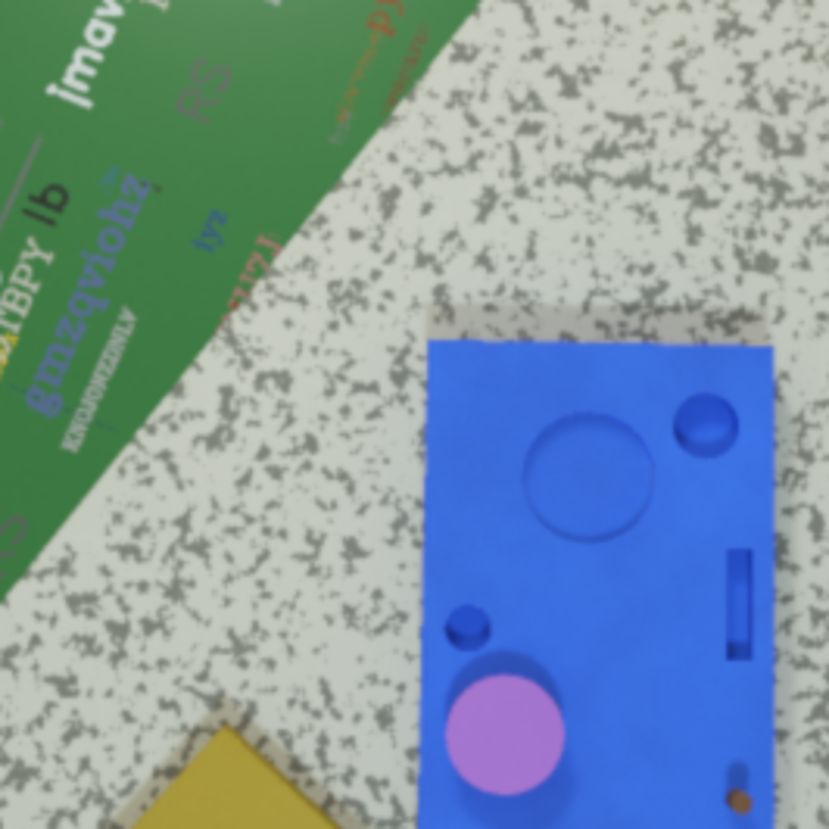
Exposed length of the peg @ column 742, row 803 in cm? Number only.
1.4
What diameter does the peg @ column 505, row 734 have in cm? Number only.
3.8
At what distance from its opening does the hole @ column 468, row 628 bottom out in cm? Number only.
0.8
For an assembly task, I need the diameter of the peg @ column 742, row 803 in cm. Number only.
0.7
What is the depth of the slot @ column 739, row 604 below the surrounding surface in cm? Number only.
1.0
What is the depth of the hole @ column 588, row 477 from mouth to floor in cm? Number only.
0.4
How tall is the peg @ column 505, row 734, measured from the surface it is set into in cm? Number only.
1.2
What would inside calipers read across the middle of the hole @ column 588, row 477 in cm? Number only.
4.4
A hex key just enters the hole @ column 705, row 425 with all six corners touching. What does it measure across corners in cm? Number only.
2.2
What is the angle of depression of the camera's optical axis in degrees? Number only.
82
